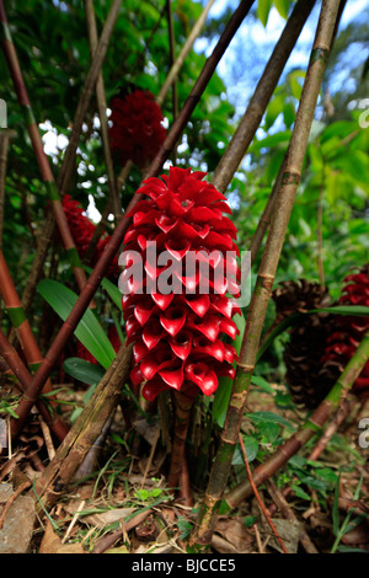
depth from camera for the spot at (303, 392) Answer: Roughly 50.2 cm from the viewpoint.
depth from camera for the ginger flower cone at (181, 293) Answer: Roughly 27.6 cm from the viewpoint.
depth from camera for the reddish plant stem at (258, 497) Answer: Roughly 31.8 cm from the viewpoint.
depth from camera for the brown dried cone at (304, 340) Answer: Roughly 52.0 cm from the viewpoint.
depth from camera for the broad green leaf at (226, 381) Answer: Roughly 34.2 cm from the viewpoint.
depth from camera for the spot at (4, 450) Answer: Roughly 32.9 cm from the viewpoint.
